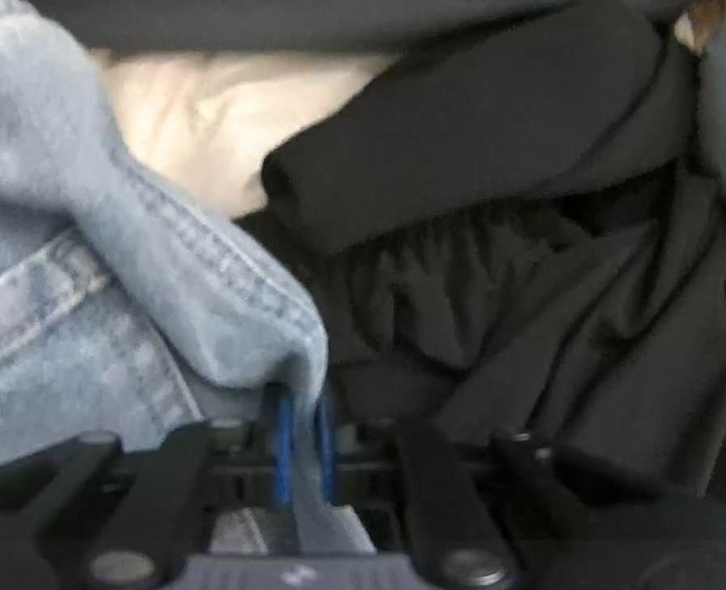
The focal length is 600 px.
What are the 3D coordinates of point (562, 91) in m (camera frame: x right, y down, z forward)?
(0.058, -0.057, 0.160)

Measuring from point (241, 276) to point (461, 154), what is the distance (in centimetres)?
7.2

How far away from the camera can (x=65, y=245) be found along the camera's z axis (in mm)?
124

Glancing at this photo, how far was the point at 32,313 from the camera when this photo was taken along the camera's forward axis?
123 mm

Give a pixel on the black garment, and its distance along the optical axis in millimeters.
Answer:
(548,295), 167 millimeters

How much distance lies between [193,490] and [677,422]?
148 millimetres

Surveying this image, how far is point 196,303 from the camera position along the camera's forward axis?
11.9 centimetres

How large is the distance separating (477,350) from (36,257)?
115 mm

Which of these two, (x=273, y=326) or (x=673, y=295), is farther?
(x=673, y=295)

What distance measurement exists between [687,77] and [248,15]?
5.71 inches

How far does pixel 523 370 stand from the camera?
0.161 metres

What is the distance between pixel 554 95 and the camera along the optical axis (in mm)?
159

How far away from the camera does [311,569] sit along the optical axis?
0.196 feet

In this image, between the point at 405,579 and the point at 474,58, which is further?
the point at 474,58

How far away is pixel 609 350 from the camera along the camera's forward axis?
0.168 m

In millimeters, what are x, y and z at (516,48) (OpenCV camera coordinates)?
(45, -69, 157)

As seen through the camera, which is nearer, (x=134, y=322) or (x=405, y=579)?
(x=405, y=579)

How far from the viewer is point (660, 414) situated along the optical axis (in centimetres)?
16.2
